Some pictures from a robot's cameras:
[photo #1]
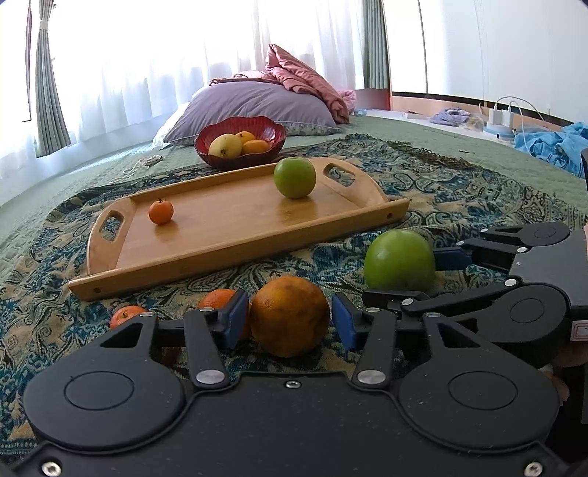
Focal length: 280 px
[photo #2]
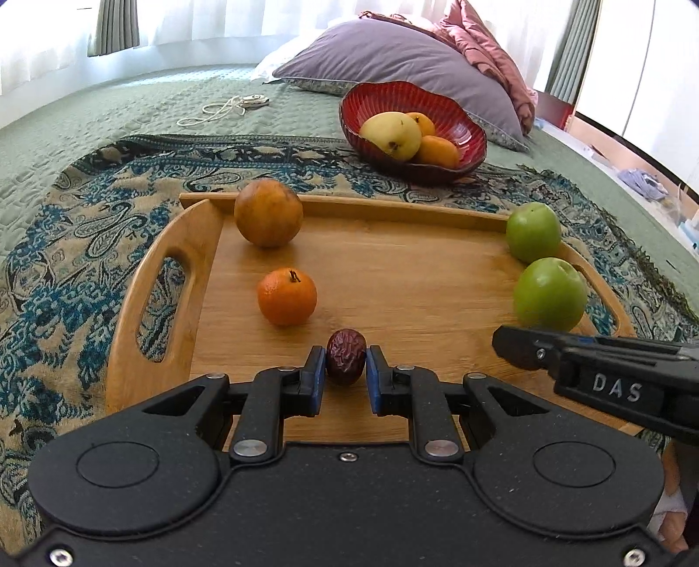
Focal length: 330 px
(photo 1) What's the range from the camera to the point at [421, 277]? It's roughly 179 mm from the lens.
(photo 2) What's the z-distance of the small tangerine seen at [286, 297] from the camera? Somewhere near 177 mm.
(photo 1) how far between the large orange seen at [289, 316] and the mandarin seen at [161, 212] Around 262 mm, point to point.
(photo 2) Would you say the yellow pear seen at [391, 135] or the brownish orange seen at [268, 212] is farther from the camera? the yellow pear
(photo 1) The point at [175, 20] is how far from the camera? About 1168 mm.
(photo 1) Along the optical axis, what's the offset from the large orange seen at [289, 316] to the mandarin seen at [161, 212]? Estimated 189 mm.
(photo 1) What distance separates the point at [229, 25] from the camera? Roughly 1283 mm from the viewpoint.
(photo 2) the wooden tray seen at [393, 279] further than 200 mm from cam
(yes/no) yes
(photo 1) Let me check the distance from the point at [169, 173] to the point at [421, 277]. Estimated: 550 mm.
